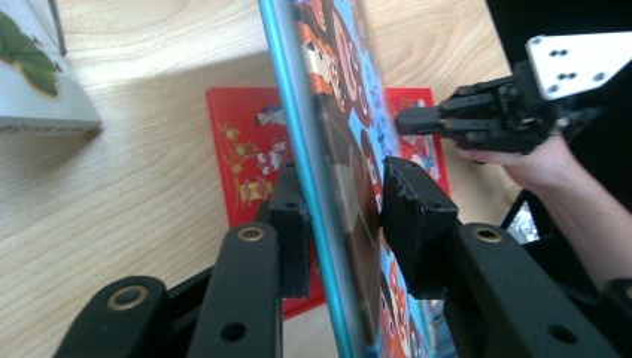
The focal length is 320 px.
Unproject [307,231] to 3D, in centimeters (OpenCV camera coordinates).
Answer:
(-0.2, 1.3, 8.0)

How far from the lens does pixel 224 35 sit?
24.7cm

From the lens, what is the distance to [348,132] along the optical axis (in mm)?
102

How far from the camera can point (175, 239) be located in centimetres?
21.4

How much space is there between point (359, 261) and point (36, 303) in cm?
19.4

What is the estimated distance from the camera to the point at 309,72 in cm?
8.6

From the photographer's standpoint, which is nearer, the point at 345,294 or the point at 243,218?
the point at 345,294

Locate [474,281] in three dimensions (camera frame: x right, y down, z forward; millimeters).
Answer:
(31, 20, 63)

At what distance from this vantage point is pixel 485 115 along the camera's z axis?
30.6 centimetres

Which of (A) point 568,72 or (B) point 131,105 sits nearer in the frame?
(B) point 131,105

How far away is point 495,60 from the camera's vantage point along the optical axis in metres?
0.464

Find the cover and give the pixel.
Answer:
(351, 112)

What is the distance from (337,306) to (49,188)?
0.624 ft

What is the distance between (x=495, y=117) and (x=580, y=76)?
7.2cm

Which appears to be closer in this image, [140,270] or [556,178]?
[140,270]

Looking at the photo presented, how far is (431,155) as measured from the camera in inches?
13.64

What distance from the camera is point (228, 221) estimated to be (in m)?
0.232

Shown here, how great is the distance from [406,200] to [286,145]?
17.5 centimetres
